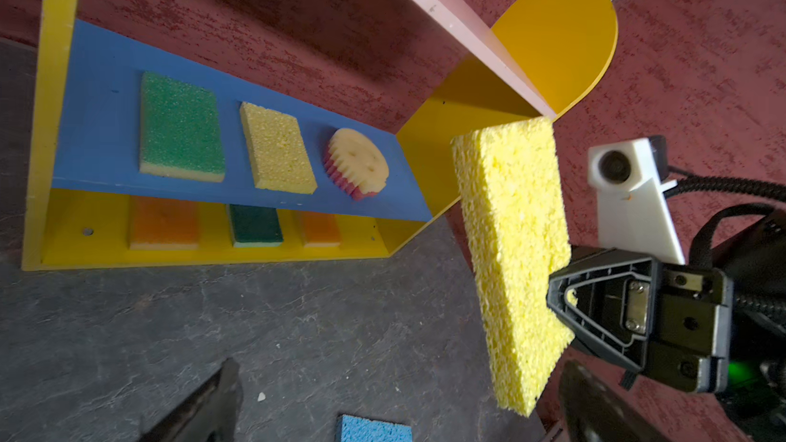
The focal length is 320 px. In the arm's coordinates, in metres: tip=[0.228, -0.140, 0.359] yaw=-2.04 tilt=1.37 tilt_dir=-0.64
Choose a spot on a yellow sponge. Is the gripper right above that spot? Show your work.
Yellow sponge: pixel (506, 168)
Going straight down, the gripper lands: below the image
Error right in the image ≈ 0.028 m
Error up in the image ≈ 0.077 m
Image right, in the arm's axes = (cos(yaw), sin(yaw)) = (cos(-2.04), sin(-2.04)) = (-0.452, -0.892)
Image up, in the arm's axes = (-sin(yaw), cos(yaw)) = (0.892, -0.452)
Move = error right × image right + error up × image up = 0.028 × (-0.452, -0.892) + 0.077 × (0.892, -0.452) = (0.056, -0.060) m
Goal = tip + move = (0.228, -0.140) + (0.056, -0.060) = (0.284, -0.200) m
Length of the move = √(0.056² + (-0.060)²) = 0.082 m
Lined up (within 0.02 m)? 0.082 ≥ 0.02, so no
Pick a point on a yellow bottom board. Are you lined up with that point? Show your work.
Yellow bottom board: pixel (85, 241)
Going straight down, the gripper lands: below the image
Error right in the image ≈ -0.154 m
Error up in the image ≈ 0.199 m
Image right, in the arm's axes = (cos(yaw), sin(yaw)) = (cos(-2.04), sin(-2.04)) = (-0.452, -0.892)
Image up, in the arm's axes = (-sin(yaw), cos(yaw)) = (0.892, -0.452)
Move = error right × image right + error up × image up = -0.154 × (-0.452, -0.892) + 0.199 × (0.892, -0.452) = (0.247, 0.047) m
Goal = tip + move = (0.228, -0.140) + (0.247, 0.047) = (0.475, -0.093) m
Length of the move = √(0.247² + 0.047²) = 0.251 m
Lined up (within 0.02 m)? 0.251 ≥ 0.02, so no
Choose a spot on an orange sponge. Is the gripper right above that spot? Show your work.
Orange sponge: pixel (164, 219)
Going straight down, the gripper lands: below the image
Error right in the image ≈ -0.103 m
Error up in the image ≈ 0.246 m
Image right, in the arm's axes = (cos(yaw), sin(yaw)) = (cos(-2.04), sin(-2.04)) = (-0.452, -0.892)
Image up, in the arm's axes = (-sin(yaw), cos(yaw)) = (0.892, -0.452)
Move = error right × image right + error up × image up = -0.103 × (-0.452, -0.892) + 0.246 × (0.892, -0.452) = (0.266, -0.019) m
Goal = tip + move = (0.228, -0.140) + (0.266, -0.019) = (0.494, -0.159) m
Length of the move = √(0.266² + (-0.019)²) = 0.267 m
Lined up (within 0.02 m)? 0.267 ≥ 0.02, so no
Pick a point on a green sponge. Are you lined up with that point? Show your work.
Green sponge: pixel (180, 124)
Going straight down, the gripper lands: below the image
Error right in the image ≈ -0.127 m
Error up in the image ≈ 0.256 m
Image right, in the arm's axes = (cos(yaw), sin(yaw)) = (cos(-2.04), sin(-2.04)) = (-0.452, -0.892)
Image up, in the arm's axes = (-sin(yaw), cos(yaw)) = (0.892, -0.452)
Move = error right × image right + error up × image up = -0.127 × (-0.452, -0.892) + 0.256 × (0.892, -0.452) = (0.286, -0.002) m
Goal = tip + move = (0.228, -0.140) + (0.286, -0.002) = (0.514, -0.142) m
Length of the move = √(0.286² + (-0.002)²) = 0.286 m
Lined up (within 0.02 m)? 0.286 ≥ 0.02, so no
